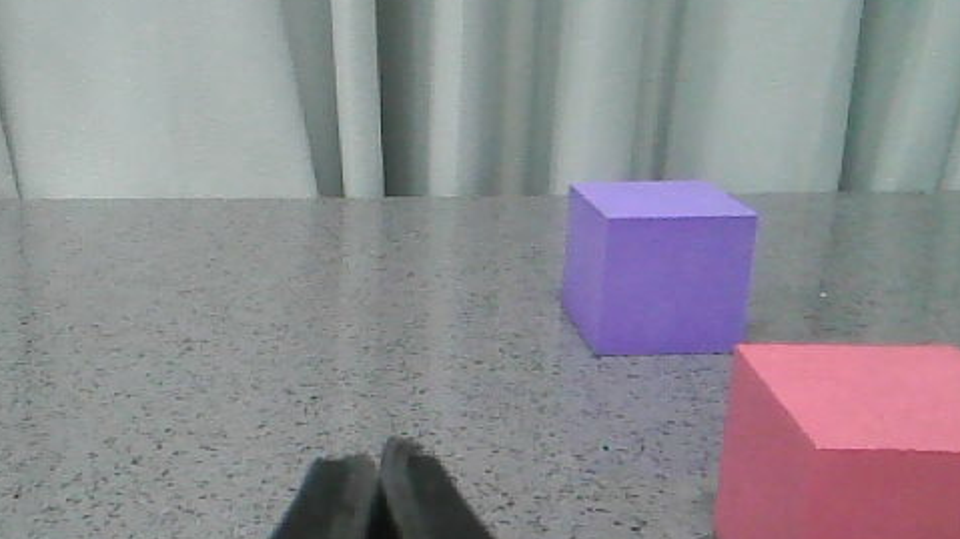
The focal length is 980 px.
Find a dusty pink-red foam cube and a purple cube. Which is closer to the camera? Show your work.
Dusty pink-red foam cube: pixel (862, 513), depth: about 22.0 cm
Purple cube: pixel (658, 269), depth: about 39.4 cm
Compare the depths: 22.0 < 39.4
Closer: dusty pink-red foam cube
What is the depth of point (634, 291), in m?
0.397
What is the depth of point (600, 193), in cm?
42.7
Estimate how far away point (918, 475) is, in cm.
21.6
